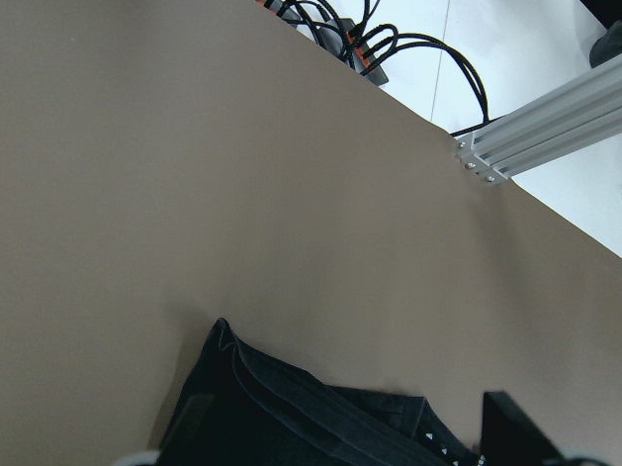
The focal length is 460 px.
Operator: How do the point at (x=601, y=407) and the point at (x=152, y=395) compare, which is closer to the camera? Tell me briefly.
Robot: The point at (x=152, y=395), it seems.
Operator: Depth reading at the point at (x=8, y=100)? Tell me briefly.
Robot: Roughly 0.314m.
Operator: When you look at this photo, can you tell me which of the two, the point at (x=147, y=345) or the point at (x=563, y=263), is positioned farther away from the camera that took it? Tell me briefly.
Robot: Farther: the point at (x=563, y=263)
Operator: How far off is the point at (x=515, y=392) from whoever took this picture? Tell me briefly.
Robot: 0.494m or so.
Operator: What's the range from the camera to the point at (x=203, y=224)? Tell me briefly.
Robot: The depth is 0.359m.
